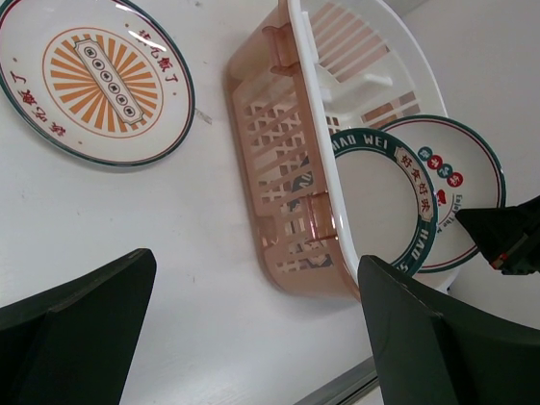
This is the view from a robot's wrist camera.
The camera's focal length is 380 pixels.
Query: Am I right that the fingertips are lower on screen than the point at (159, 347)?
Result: No
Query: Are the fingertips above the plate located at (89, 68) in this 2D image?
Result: No
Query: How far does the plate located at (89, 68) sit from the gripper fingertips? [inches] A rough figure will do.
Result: Approx. 14 in
